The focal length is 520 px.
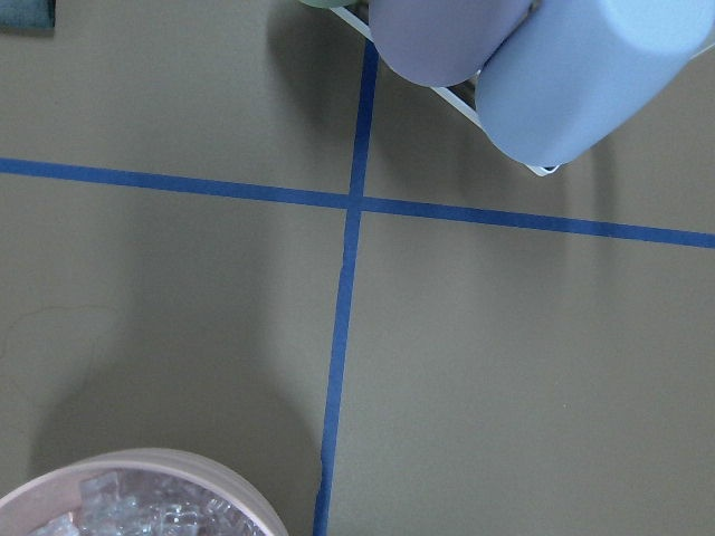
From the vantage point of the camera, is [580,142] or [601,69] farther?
[580,142]

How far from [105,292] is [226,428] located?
4.96 inches

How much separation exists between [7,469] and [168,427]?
4.55 inches

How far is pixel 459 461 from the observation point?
0.37 meters

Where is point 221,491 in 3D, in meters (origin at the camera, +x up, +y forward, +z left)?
(-0.118, 0.269, 0.071)

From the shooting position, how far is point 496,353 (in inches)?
14.39

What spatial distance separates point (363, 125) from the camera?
1.173ft

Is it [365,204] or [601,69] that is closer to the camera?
[601,69]

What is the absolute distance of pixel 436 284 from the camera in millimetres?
363

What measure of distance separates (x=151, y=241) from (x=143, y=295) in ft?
0.12

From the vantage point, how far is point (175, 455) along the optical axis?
297 millimetres

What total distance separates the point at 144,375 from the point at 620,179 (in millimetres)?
360

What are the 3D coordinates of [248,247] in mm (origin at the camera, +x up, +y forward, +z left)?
(13, 358, 76)

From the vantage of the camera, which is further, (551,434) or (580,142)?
(551,434)

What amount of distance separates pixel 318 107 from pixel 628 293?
25.4 cm

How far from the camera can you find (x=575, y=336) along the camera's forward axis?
0.37m

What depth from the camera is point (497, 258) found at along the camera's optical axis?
363mm

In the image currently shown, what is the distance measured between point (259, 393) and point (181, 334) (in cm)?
6.8

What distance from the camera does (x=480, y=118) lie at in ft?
0.98

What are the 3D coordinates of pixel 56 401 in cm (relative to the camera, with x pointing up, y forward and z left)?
(-9.4, 35.7, 20.9)

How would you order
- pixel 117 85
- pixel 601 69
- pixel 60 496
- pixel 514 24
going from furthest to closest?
pixel 117 85
pixel 60 496
pixel 514 24
pixel 601 69

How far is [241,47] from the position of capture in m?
0.35

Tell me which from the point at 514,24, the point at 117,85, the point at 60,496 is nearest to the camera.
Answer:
the point at 514,24
